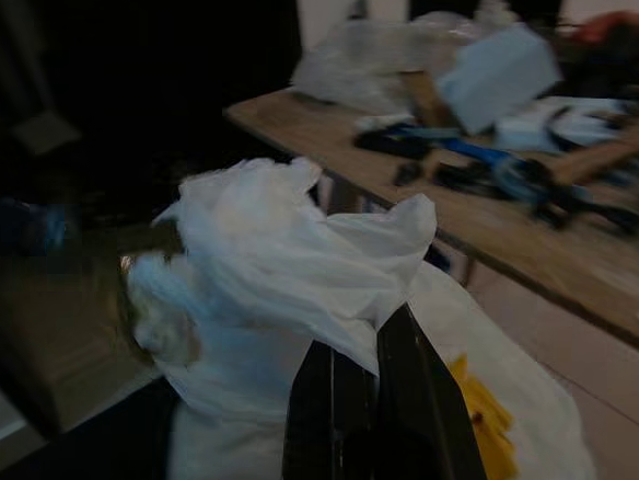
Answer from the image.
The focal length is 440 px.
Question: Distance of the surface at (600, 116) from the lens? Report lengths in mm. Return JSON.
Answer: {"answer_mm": 468}

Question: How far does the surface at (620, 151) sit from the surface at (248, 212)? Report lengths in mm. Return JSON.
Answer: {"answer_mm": 426}

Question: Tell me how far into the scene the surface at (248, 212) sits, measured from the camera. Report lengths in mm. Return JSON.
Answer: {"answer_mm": 105}

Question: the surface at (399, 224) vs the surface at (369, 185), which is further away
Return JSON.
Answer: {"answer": "surface at (369, 185)"}

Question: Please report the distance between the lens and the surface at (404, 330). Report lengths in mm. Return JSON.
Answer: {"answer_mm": 77}

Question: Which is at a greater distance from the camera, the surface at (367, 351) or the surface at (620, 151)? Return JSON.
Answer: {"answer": "surface at (620, 151)"}

